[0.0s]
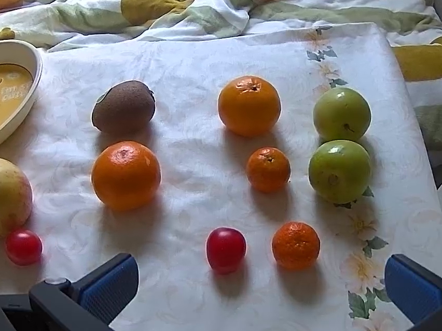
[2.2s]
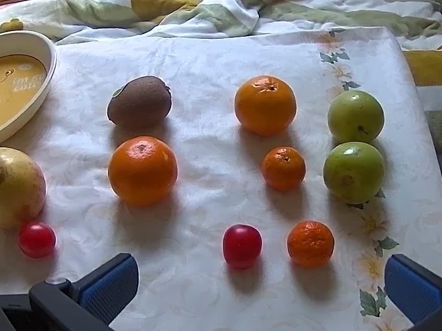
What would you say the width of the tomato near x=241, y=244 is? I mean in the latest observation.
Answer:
approximately 29 millimeters
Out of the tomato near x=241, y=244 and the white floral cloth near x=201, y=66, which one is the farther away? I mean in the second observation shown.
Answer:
the white floral cloth
